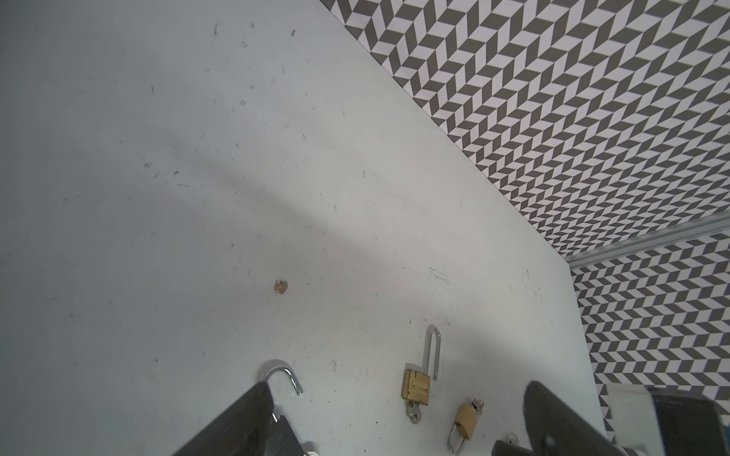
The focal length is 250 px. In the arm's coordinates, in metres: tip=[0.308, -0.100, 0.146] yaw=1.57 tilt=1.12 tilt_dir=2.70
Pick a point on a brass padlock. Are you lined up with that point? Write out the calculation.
Brass padlock: at (416, 380)
Where the gripper would land if it went straight down: (273, 397)
Offset right in the picture ≈ 0.135 m
Offset up in the picture ≈ 0.012 m
Picture right, in the arm's axes = (cos(yaw), sin(yaw)) = (cos(1.57), sin(1.57)) = (0.001, 1.000)
Picture up, in the arm's axes = (-sin(yaw), cos(yaw)) = (-1.000, 0.001)
Move = offset right * picture right + offset up * picture up = 0.135 * (0.001, 1.000) + 0.012 * (-1.000, 0.001) = (-0.012, 0.135) m
Goal = tip + move = (0.308, -0.100) + (-0.012, 0.135) = (0.296, 0.035) m
Length of the move = sqrt((-0.012)^2 + 0.135^2) = 0.136 m
Lined up (within 0.02 m)? 0.136 >= 0.02, so no
